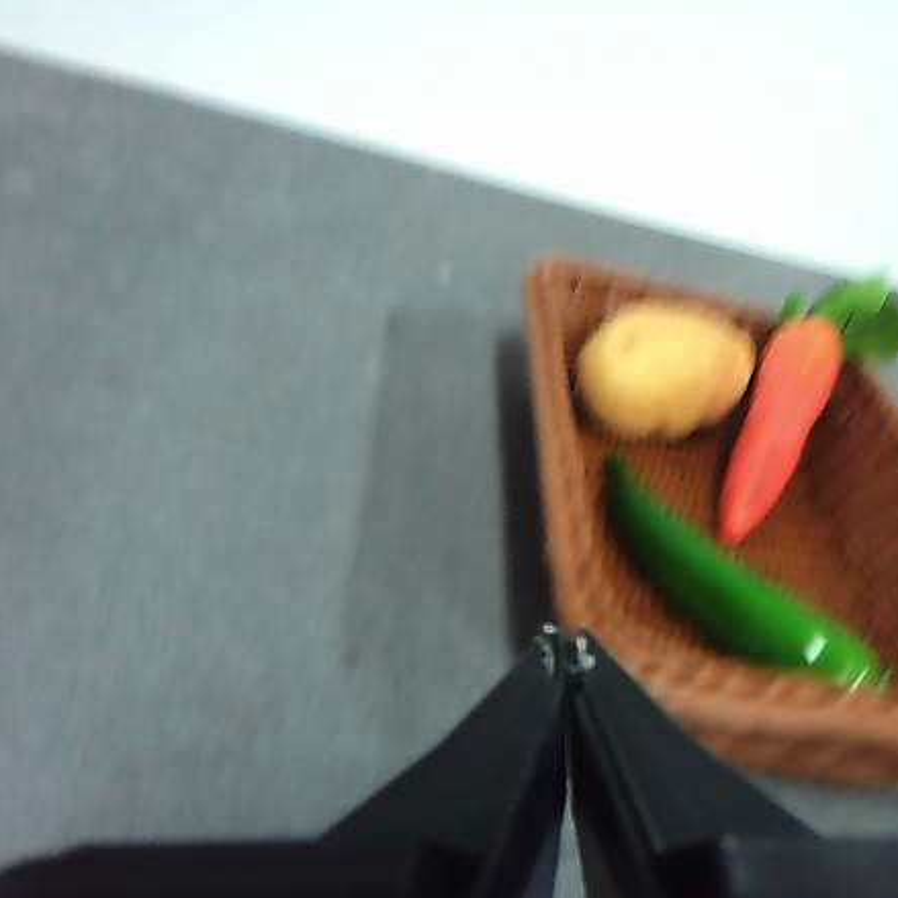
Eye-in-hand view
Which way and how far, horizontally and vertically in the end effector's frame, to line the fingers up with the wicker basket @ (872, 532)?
0.141 metres right, then 0.105 metres down

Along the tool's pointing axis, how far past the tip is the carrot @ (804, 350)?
approximately 0.355 metres

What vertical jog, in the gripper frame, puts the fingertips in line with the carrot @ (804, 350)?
0.037 metres down

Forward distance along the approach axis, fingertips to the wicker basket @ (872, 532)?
approximately 0.280 metres

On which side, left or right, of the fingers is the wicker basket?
right

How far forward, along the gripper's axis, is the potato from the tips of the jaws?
approximately 0.310 metres

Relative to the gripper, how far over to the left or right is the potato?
0.045 metres right

